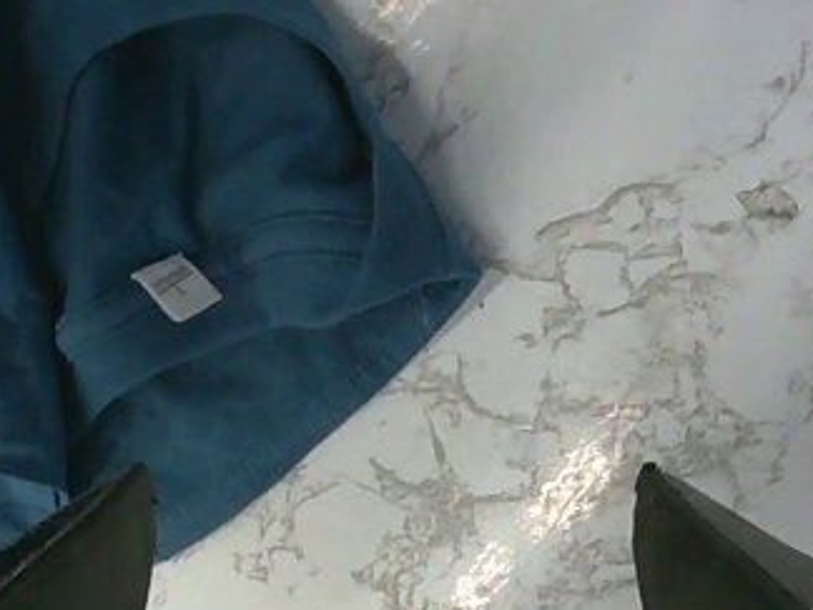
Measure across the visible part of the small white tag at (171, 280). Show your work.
Real span ≈ 1.6 cm
Edges: (156, 264), (199, 310)
Apparent span = √((199 − 156)² + (310 − 264)²) = 63 px
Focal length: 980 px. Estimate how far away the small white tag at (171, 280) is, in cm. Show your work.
Distance from the camera = focal length × real span ÷ apparent span = 980 × 1.6 ÷ 63 = 24.9 cm
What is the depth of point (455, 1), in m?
0.232
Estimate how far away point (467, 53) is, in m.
0.234
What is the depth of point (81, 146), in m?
0.252
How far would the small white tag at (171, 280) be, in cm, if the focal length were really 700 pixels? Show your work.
Distance from the camera = focal length × real span ÷ apparent span = 700 × 1.6 ÷ 63 = 17.8 cm
